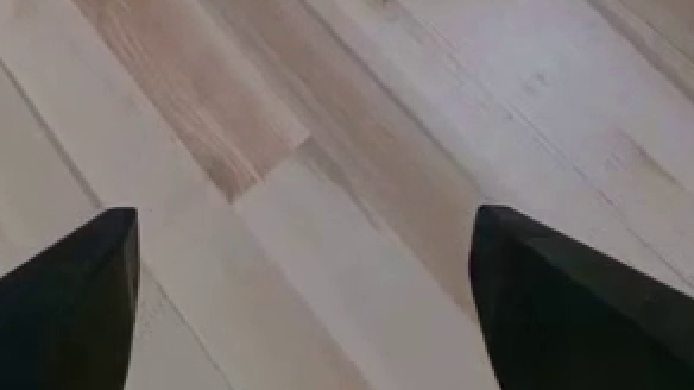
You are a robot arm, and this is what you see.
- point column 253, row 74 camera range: 32.2 cm
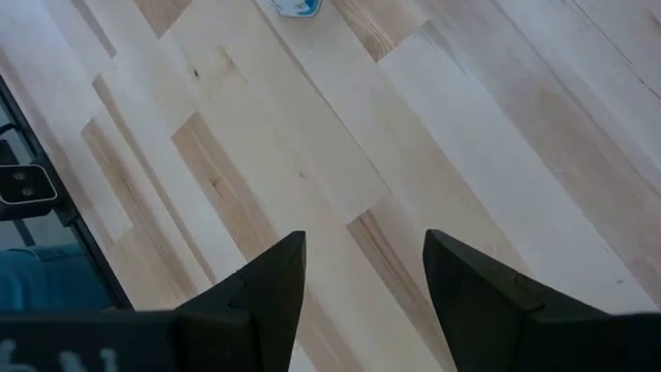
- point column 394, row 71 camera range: 23.2 cm
